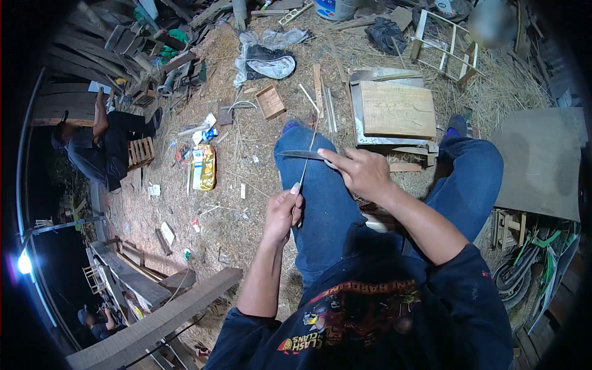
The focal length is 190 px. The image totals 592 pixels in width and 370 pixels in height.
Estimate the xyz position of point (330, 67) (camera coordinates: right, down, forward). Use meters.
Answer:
(0.137, -0.620, 0.809)

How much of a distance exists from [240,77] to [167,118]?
74.6cm

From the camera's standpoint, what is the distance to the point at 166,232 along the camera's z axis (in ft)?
4.013

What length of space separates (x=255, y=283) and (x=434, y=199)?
49.0cm

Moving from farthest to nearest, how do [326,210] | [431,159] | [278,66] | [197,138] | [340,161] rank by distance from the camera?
1. [197,138]
2. [278,66]
3. [431,159]
4. [326,210]
5. [340,161]

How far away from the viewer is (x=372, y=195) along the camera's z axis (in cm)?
34.4

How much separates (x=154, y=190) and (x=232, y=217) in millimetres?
893

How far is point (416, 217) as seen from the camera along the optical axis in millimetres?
312

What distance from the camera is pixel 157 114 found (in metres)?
1.161

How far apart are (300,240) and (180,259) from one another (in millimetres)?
1267

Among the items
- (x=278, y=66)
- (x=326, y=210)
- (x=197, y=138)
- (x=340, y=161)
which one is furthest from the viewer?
(x=197, y=138)

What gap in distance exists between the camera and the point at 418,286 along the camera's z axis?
31.0cm

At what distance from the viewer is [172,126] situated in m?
1.111

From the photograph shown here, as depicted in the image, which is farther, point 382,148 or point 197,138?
point 197,138

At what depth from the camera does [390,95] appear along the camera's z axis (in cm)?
55.5

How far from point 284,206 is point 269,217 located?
0.121 ft

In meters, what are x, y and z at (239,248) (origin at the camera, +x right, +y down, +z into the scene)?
(-0.365, 0.329, 1.007)

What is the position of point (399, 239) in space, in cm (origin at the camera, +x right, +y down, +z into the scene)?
(25.3, 12.9, 44.5)

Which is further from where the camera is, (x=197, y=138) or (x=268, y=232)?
(x=197, y=138)

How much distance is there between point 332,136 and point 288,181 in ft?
1.727

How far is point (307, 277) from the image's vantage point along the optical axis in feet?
1.584

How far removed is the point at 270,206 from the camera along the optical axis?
368mm

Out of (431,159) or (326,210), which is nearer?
(326,210)
